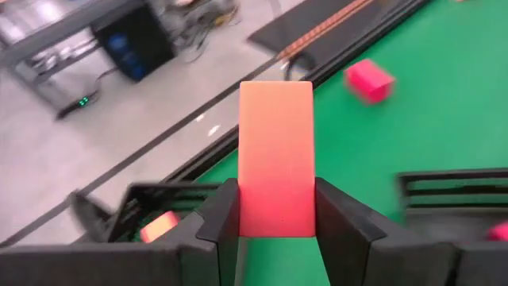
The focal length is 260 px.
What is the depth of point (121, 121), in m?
1.920
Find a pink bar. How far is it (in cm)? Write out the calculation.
Pixel: (277, 160)
Endpoints: (276, 81), (276, 236)
Span in the image = 236 - 81 = 155 px
True span ≈ 6.0 cm
Depth = focal length × true span / span in the image = 260 × 6.0 / 155 = 10.1 cm
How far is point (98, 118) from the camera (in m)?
2.013
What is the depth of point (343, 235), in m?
0.073
